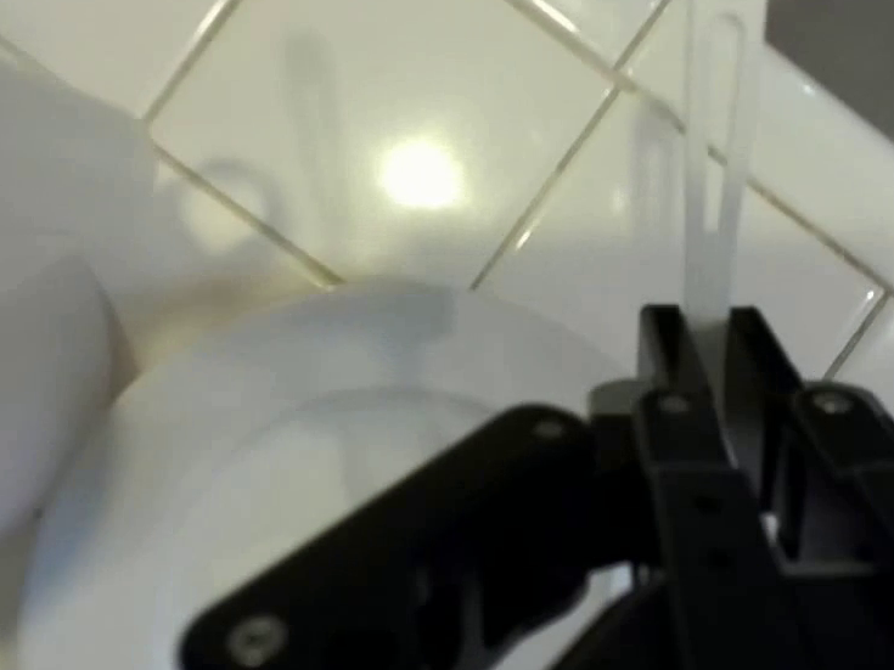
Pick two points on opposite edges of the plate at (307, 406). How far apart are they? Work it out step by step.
Physical size: about 17.3 cm
Opposite edges: (17, 642), (491, 299)
Size in the image = sqrt((491 - 17)^2 + (642 - 299)^2) = 585 px
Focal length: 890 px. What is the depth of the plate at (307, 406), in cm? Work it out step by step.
Depth = focal length * physical size / size in the image = 890 * 17.3 / 585 = 26.3 cm
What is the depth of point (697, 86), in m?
0.162
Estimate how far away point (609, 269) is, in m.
0.289
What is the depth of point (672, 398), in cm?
12.8
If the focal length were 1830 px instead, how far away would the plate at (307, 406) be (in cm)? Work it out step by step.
Depth = focal length * physical size / size in the image = 1830 * 17.3 / 585 = 54.1 cm
